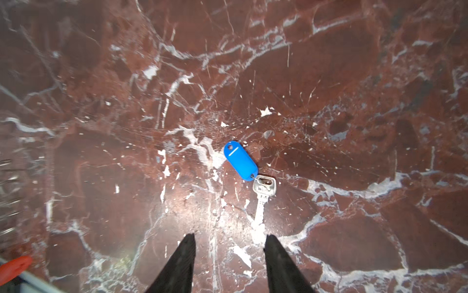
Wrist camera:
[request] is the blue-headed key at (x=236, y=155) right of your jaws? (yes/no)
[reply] yes
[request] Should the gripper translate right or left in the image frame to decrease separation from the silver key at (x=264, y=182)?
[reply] right
